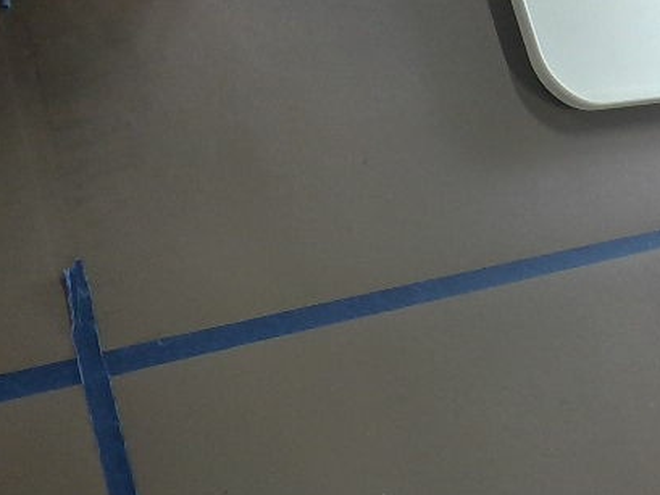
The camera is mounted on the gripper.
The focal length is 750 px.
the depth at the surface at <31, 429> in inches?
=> 10.7 in
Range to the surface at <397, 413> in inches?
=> 12.6 in
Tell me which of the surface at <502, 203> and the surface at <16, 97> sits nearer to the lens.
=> The surface at <16, 97>
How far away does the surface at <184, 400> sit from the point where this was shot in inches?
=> 11.5 in
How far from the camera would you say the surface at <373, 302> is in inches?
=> 13.0 in
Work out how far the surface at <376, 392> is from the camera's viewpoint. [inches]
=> 12.6 in
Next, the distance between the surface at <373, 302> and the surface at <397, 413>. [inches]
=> 2.0 in
